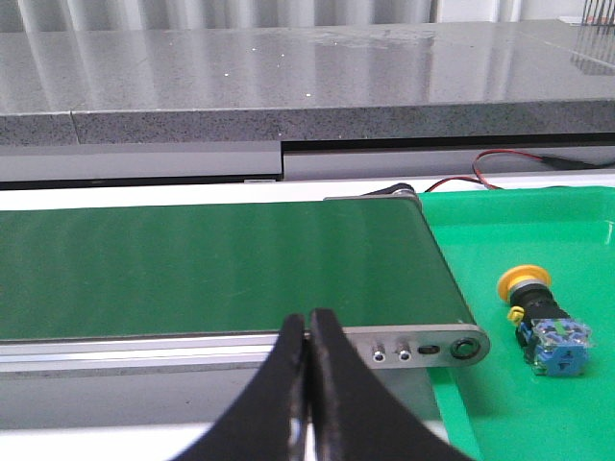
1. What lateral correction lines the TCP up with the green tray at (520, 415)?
123 mm to the right.
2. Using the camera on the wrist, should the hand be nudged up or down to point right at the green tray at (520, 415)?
Down.
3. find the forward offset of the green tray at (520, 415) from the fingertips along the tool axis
125 mm.
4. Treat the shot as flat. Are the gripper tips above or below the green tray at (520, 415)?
Above.
